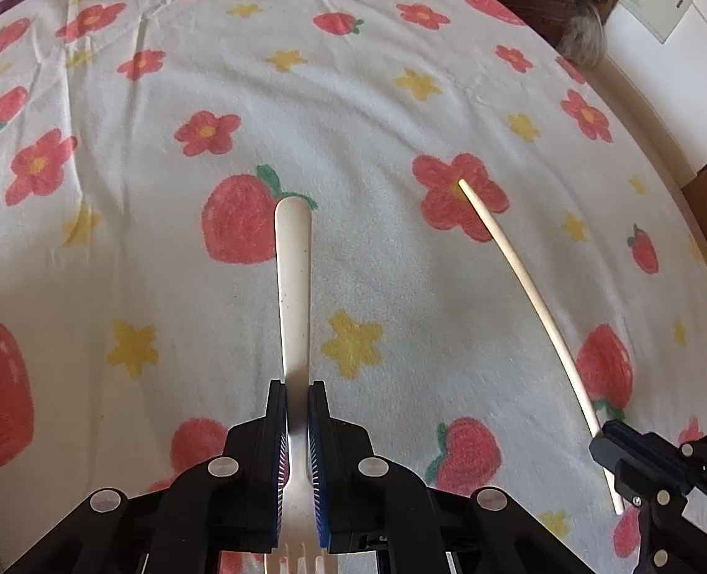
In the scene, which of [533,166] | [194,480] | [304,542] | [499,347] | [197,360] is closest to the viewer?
[194,480]

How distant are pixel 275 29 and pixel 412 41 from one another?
0.324 feet

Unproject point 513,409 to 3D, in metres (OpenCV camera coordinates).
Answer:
(0.074, 0.054, 0.157)

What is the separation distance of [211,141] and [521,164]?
178mm

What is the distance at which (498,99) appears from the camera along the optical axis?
0.227 m

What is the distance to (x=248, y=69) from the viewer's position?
20.4 cm

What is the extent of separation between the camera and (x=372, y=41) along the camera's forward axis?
0.229 meters

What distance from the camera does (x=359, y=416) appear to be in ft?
0.481

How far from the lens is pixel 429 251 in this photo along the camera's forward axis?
176mm

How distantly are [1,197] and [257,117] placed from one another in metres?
0.166

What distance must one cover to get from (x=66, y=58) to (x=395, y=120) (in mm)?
257

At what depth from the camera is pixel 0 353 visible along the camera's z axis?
12.5cm

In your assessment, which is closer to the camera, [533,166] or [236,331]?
[236,331]

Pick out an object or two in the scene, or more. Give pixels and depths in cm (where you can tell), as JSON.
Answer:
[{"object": "cream plastic fork", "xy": [294, 323]}, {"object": "flowery white cloth", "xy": [149, 137], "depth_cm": 17.7}]

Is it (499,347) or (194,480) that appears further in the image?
(499,347)

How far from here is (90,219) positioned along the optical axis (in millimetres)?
156

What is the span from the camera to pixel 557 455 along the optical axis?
0.153m

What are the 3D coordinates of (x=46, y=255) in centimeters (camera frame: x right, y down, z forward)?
(-15.3, -1.8, 14.6)
